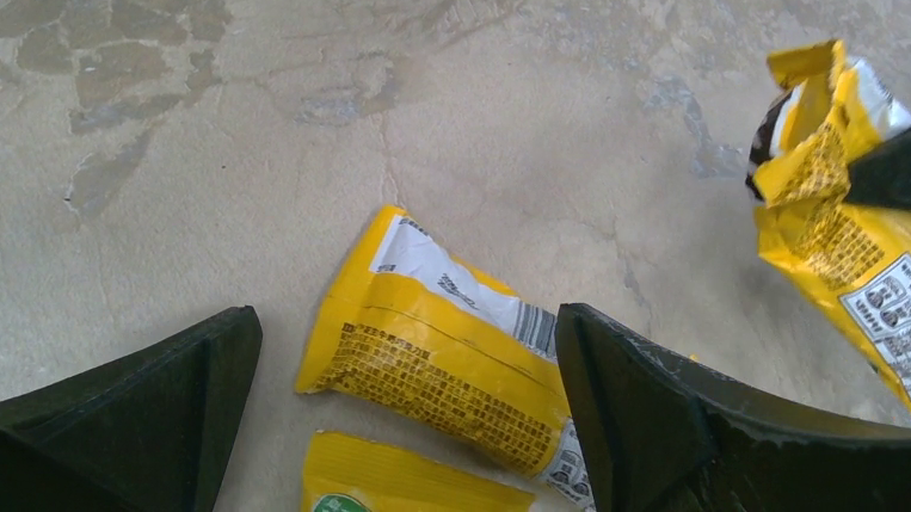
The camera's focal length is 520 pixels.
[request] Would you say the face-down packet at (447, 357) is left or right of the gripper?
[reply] right
